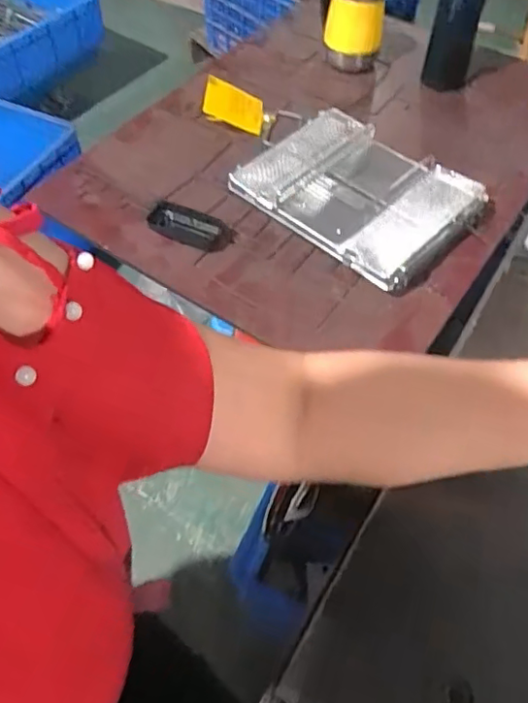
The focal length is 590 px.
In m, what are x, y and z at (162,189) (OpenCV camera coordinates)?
(-0.161, -0.258, 0.938)

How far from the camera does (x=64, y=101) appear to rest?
2.033 m

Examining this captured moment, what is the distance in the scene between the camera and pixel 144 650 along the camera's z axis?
24.16 inches

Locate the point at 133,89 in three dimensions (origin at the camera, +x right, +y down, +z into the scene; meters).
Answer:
(-0.493, -0.990, 2.222)

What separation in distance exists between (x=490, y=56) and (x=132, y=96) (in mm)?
1493

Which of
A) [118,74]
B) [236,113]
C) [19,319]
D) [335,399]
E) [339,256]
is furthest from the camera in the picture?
[118,74]

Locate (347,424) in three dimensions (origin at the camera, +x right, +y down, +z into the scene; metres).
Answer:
(0.051, 0.044, 0.360)

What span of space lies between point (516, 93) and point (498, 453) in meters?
0.921

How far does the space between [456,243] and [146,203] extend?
473mm

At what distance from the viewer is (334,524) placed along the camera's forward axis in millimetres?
992

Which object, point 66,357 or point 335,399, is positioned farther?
point 335,399

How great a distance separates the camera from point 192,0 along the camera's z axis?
7.632ft

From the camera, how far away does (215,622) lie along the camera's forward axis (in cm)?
116.8

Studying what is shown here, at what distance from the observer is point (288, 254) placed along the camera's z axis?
2.775ft

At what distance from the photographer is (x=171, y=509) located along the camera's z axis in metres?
1.244

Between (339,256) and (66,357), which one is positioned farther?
(339,256)

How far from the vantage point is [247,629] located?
115.0cm

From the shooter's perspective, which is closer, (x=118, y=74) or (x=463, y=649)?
(x=463, y=649)

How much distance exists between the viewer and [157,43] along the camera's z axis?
2.344 meters

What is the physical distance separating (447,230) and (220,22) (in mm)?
1572

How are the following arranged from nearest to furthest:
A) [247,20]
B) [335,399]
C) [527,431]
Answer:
[527,431], [335,399], [247,20]

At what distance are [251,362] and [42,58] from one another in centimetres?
201.7

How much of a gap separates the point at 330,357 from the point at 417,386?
59 millimetres
